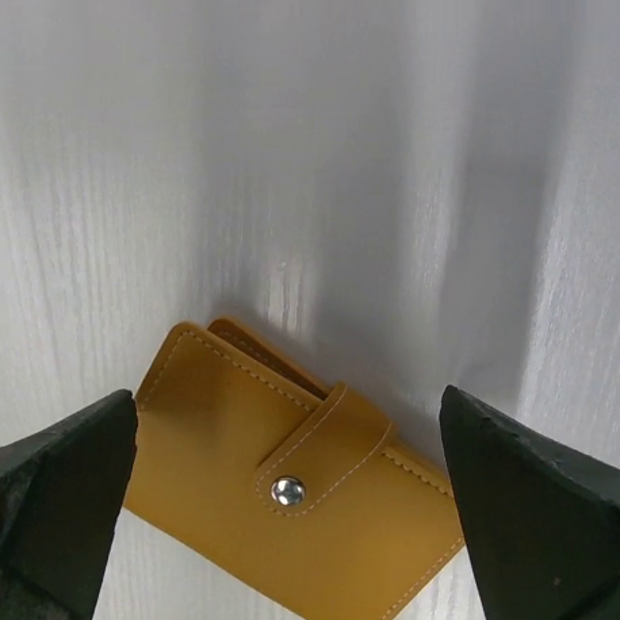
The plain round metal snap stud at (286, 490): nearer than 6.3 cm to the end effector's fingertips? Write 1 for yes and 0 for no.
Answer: 1
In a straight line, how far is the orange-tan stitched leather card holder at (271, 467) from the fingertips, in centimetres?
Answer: 2
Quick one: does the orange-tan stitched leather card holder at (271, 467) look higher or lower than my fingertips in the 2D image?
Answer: lower
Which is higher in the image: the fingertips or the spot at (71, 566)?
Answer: the fingertips
